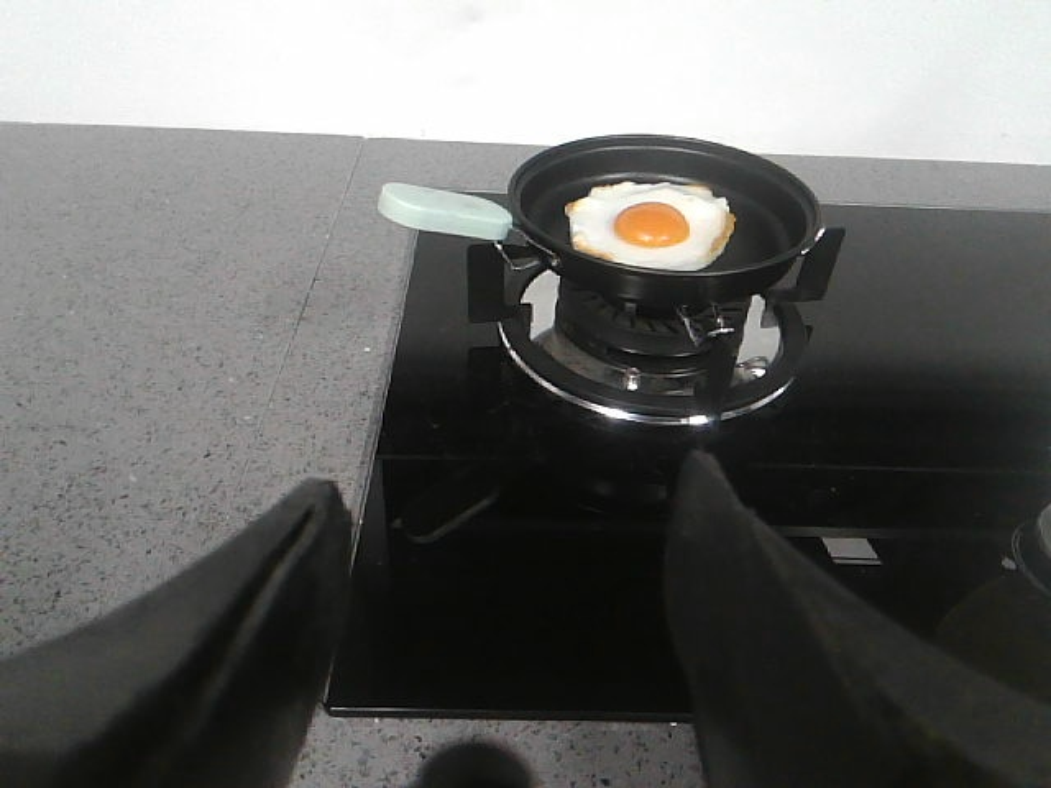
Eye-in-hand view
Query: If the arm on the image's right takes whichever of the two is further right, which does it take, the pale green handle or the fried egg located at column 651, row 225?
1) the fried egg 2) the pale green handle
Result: 1
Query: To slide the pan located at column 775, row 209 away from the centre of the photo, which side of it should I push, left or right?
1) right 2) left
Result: 2
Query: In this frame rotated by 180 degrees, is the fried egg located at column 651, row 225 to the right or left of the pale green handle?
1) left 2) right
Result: 1
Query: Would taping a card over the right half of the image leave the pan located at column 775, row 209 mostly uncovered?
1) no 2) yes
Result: 1
